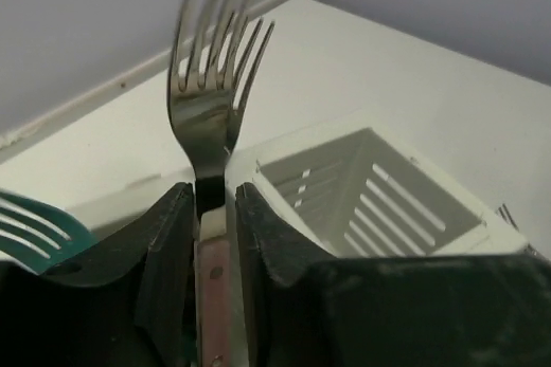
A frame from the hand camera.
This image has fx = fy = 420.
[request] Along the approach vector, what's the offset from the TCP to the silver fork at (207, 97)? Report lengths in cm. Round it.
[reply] About 5 cm
